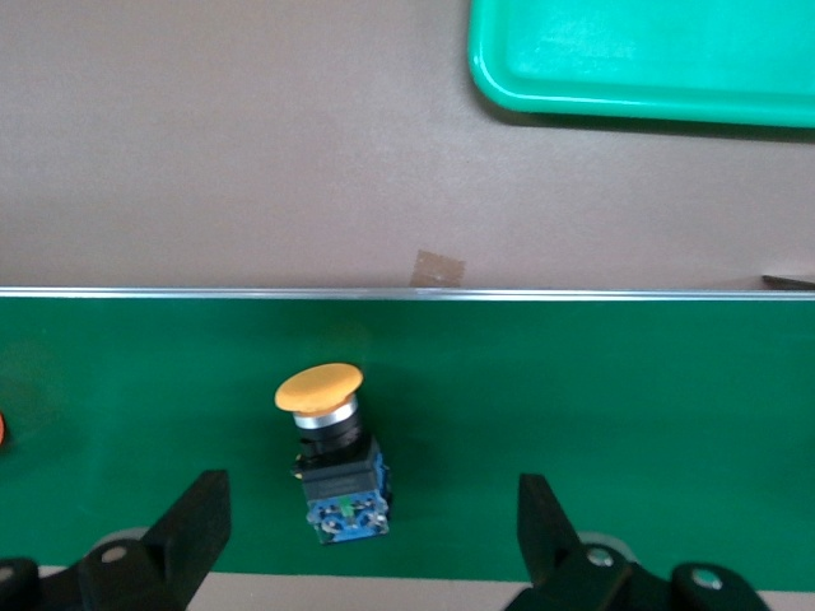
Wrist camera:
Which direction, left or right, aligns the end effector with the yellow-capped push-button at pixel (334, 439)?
Confirmed: left.
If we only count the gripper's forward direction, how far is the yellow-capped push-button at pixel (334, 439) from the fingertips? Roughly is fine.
Around 0.04 m to go.
